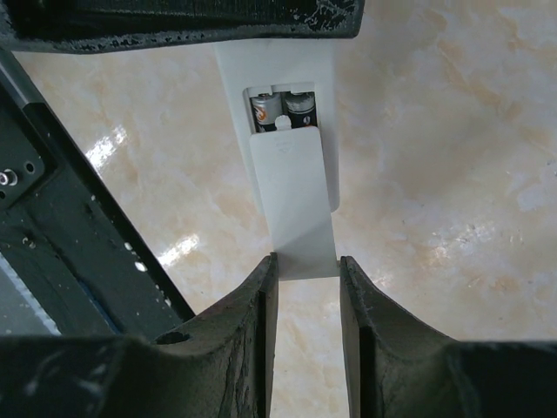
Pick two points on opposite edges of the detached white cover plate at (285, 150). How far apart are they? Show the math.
Physical span ≈ 2.4 cm
Edge pixels: (264, 209), (328, 200)
Span in the image = sqrt((328 - 264)^2 + (209 - 200)^2) = 65 px
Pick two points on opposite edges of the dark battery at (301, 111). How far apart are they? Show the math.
Physical span ≈ 1.1 cm
Edge pixels: (299, 94), (303, 126)
Span in the image = sqrt((303 - 299)^2 + (126 - 94)^2) = 32 px
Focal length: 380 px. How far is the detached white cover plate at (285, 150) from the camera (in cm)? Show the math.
Depth = focal length * physical span / span in the image = 380 * 2.4 / 65 = 14.0 cm
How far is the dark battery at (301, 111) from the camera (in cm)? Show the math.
Depth = focal length * physical span / span in the image = 380 * 1.1 / 32 = 13.1 cm
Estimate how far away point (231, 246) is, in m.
0.27
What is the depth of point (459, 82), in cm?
20.7
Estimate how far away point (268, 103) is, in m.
0.12
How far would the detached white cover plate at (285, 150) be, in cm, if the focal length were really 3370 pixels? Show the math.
Depth = focal length * physical span / span in the image = 3370 * 2.4 / 65 = 124.4 cm
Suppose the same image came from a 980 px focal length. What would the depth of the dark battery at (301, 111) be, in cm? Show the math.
Depth = focal length * physical span / span in the image = 980 * 1.1 / 32 = 33.7 cm
